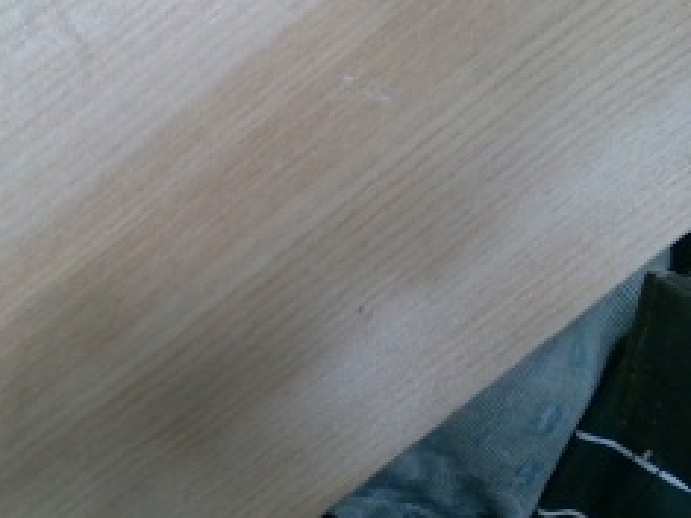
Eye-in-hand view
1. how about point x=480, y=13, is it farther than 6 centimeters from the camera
yes
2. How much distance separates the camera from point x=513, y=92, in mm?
132
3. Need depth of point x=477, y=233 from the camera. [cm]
13.4
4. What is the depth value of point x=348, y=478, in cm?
13.6
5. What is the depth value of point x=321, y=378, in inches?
5.1
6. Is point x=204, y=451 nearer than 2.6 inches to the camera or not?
no
